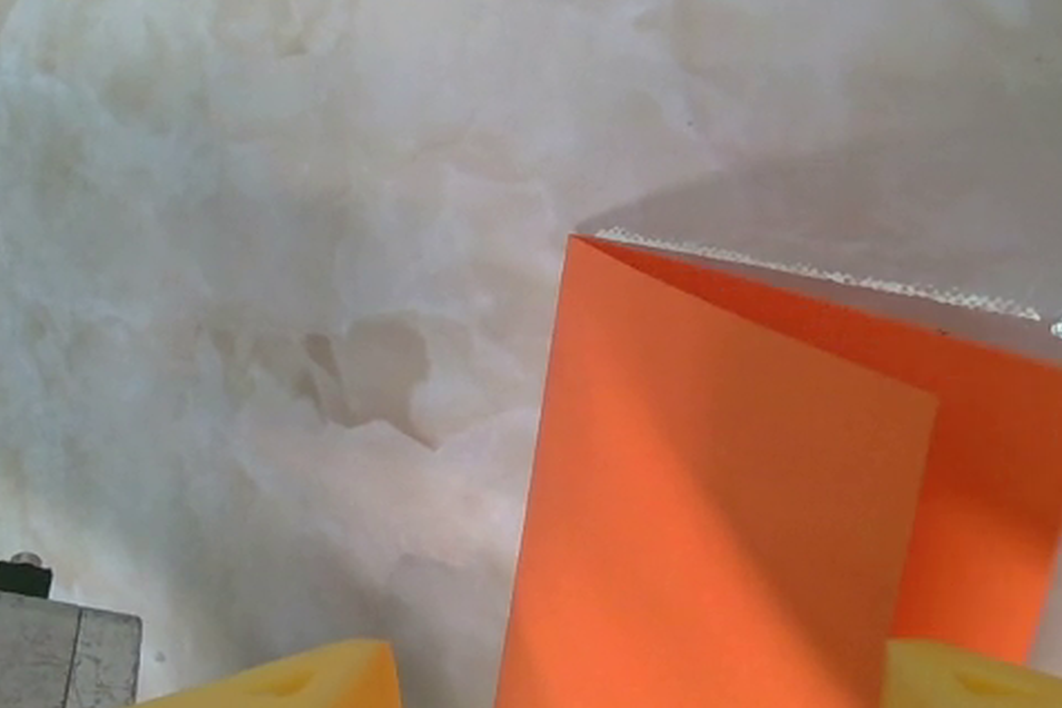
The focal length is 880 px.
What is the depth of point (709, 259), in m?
0.150
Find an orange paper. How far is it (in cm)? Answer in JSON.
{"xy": [787, 479], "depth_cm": 14.0}
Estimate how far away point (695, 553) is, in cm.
15.1
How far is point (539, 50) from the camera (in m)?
0.164
